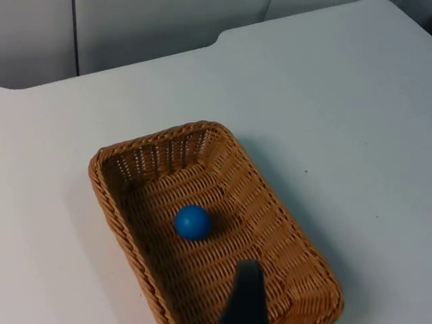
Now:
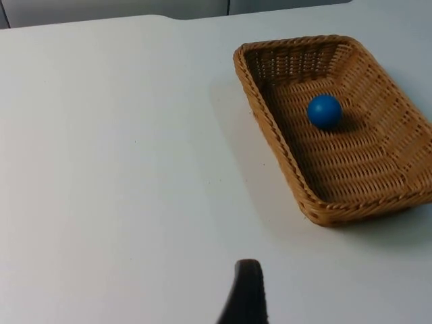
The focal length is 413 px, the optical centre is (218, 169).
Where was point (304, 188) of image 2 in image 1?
out of view
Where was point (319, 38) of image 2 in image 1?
[185, 128]
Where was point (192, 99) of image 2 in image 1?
[46, 215]
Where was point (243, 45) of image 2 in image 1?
[99, 151]
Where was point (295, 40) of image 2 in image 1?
[159, 135]
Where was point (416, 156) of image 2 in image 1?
[292, 264]
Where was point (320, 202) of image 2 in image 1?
out of view
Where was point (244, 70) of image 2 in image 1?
[104, 191]
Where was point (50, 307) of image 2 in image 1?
out of view
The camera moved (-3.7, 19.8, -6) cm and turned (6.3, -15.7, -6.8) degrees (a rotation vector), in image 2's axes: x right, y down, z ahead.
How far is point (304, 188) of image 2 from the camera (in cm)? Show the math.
Match in image 1: out of view, so can't triangulate
Estimated depth ~ 42.4 cm
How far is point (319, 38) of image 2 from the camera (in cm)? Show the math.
Match in image 1: (185, 128)
Lens distortion: small
Without the rotation = (185, 128) rotated by (-6.3, 15.7, 6.8) degrees = (301, 177)
Disparity in y = 177 - 38 = 139 px
Pixels from centre = 177 - 169 = 8 px
Depth = (focal length * move down - pixels from centre * move ahead) / disparity = (413 * 19.8 - 8 * (-6)) / 139 = (8177.4 - (-48)) / 139 = 8225.4 / 139 = 59.2 cm
